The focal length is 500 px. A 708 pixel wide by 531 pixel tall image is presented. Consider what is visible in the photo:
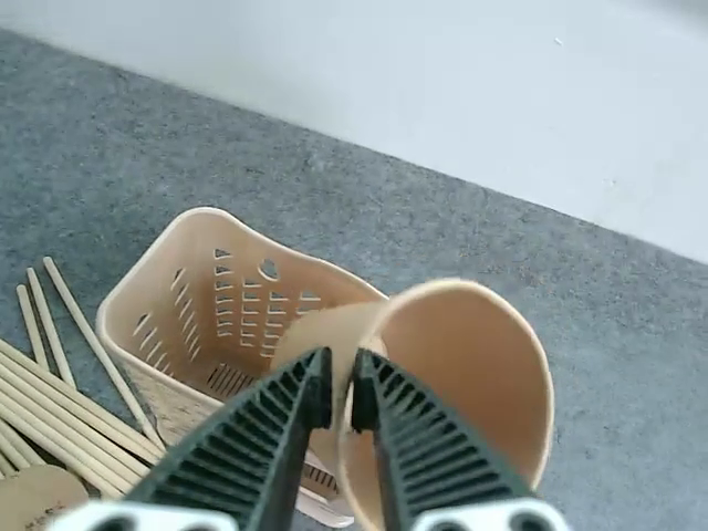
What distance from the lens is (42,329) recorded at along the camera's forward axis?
326 millimetres

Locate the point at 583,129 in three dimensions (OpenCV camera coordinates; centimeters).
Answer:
(18.5, -11.6, 42.8)

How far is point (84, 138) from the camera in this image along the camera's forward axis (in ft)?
1.362

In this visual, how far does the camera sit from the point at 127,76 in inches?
18.24

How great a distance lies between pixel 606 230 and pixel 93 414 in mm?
473

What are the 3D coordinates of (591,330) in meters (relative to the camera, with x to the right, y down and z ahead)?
(0.194, 0.056, 0.435)

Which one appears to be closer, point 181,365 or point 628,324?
point 181,365

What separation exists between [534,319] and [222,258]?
28.5cm

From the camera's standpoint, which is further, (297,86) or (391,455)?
(297,86)

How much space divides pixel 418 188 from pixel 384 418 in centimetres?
39.1

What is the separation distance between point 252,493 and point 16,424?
283 millimetres

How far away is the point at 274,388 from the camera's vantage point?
4.39 inches

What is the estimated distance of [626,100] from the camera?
39.9 centimetres

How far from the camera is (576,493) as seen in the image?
35.5cm

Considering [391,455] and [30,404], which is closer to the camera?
[391,455]

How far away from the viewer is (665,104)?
395 mm

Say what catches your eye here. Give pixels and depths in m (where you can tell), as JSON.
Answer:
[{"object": "tan slotted basket", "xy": [205, 310], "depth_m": 0.283}, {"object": "white wall", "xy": [388, 79], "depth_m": 0.426}, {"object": "paper cup", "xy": [470, 372]}]

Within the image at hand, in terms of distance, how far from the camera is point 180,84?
47.4 centimetres
